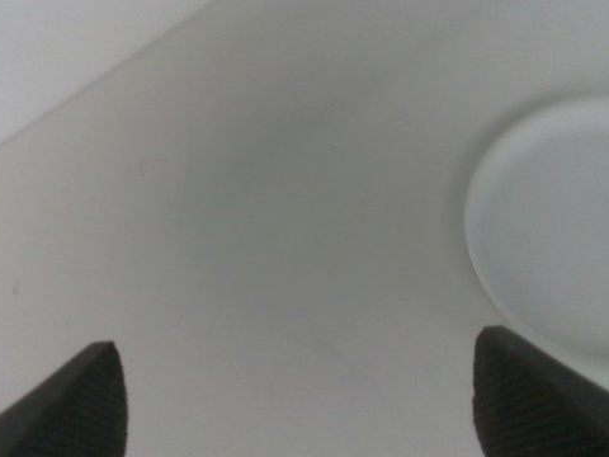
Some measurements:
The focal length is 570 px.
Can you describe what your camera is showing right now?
I'm looking down at a plain greyish surface with a round white dish partly in view on the right and my two dark gripper fingertips at the bottom corners.
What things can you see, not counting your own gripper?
A round white dish and the pale grey surface it is on.
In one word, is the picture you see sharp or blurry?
Blurry
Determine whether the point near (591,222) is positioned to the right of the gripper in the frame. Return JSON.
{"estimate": true}
